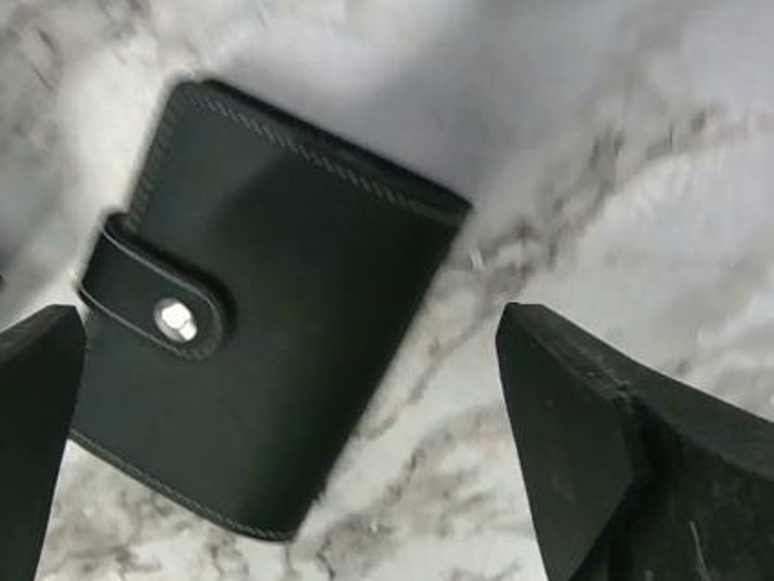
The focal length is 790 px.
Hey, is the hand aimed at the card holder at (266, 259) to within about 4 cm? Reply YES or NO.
YES
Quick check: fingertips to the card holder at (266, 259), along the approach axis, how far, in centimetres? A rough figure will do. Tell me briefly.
3 cm or so.
